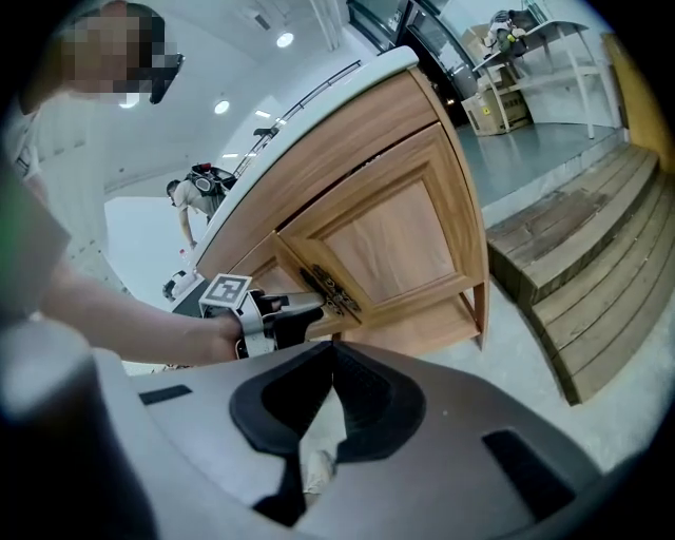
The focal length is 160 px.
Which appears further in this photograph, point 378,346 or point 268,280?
point 378,346

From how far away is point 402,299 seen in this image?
30.2 centimetres

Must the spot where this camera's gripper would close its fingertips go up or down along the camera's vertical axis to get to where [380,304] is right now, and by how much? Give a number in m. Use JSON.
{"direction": "down", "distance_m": 0.030}

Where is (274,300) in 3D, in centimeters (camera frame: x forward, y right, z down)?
(23.3, -9.5, 5.4)

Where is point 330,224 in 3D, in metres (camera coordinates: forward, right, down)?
(0.234, -0.009, -0.061)

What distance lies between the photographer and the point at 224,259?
30.8 cm

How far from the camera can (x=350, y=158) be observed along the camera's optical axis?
17.8cm

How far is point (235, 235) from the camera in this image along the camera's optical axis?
26.8 cm

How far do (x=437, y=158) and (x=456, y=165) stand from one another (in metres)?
0.03

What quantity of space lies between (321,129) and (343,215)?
119 mm

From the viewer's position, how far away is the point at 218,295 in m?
0.20

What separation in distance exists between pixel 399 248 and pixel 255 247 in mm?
252

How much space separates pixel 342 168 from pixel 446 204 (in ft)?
0.50

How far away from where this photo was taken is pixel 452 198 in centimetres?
18.2

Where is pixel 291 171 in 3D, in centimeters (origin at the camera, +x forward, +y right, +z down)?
(19.6, -6.2, -12.8)

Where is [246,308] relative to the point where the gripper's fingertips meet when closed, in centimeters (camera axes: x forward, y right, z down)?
(8.7, -11.5, 0.6)

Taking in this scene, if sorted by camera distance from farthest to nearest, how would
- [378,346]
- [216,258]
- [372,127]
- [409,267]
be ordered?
[378,346]
[216,258]
[409,267]
[372,127]

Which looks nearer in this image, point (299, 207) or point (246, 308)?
point (246, 308)

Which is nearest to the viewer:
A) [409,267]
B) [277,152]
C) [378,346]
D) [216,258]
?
[277,152]

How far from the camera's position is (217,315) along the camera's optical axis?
189mm

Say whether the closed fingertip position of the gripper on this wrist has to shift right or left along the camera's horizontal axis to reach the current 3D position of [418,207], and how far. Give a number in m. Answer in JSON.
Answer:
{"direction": "right", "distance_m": 0.122}

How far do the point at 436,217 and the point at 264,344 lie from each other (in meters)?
0.30

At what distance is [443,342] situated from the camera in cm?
43.7

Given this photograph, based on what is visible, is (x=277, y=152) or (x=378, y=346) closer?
(x=277, y=152)

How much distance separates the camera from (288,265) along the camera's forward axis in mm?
284

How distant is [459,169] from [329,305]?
12.46 inches

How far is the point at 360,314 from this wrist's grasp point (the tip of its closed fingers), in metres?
0.24
